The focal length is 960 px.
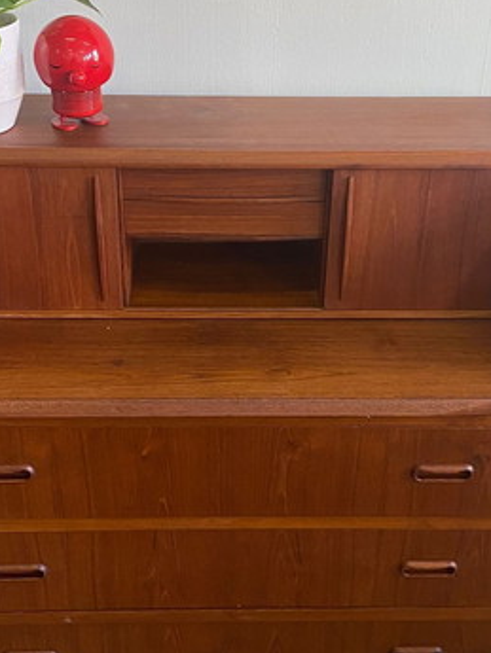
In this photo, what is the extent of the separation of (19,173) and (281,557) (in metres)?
0.65

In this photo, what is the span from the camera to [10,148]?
4.18ft

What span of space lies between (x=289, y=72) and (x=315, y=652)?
35.6 inches

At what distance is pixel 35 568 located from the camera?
4.47 feet

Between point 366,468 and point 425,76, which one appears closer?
point 366,468

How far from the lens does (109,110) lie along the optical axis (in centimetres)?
144

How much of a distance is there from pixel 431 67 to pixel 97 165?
58cm

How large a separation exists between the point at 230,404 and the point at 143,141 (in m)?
0.38

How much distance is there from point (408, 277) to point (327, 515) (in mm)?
361

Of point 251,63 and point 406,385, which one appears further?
point 251,63

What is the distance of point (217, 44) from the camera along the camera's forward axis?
1.50 metres

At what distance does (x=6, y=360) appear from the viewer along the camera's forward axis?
131 cm

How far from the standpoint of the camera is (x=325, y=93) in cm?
155

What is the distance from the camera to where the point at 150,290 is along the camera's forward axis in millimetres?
1442

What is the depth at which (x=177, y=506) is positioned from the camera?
1325mm

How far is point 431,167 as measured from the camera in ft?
4.28

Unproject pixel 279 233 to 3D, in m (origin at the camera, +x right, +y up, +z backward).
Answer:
(0.05, 0.13, -1.37)

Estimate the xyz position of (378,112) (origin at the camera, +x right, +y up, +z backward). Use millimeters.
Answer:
(198, 319, -1453)

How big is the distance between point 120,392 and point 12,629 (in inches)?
17.9

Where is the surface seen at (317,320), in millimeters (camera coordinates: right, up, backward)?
(105, 8, -1405)
